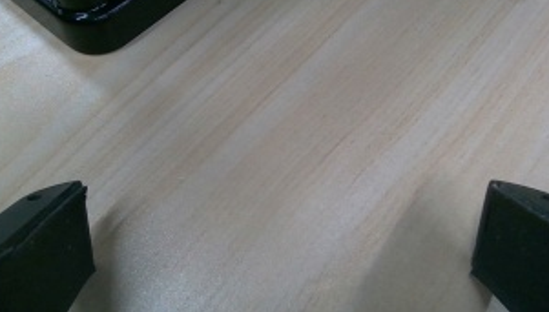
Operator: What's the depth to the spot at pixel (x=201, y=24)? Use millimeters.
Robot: In camera coordinates, the spot at pixel (x=201, y=24) has a depth of 133 mm.
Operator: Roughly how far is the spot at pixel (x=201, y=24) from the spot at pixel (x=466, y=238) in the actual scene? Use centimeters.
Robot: The spot at pixel (x=466, y=238) lies at a distance from the spot at pixel (x=201, y=24) of about 10.2 cm.
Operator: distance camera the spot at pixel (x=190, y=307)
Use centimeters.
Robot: Seen from the camera, the spot at pixel (x=190, y=307) lies at a depth of 9.0 cm.
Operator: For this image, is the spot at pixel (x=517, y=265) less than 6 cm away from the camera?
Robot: no
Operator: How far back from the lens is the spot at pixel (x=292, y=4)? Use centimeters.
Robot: The spot at pixel (x=292, y=4) has a depth from the camera of 14.0 cm.
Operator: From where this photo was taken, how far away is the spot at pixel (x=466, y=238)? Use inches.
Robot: The z-distance from the camera to the spot at pixel (x=466, y=238) is 4.1 in.
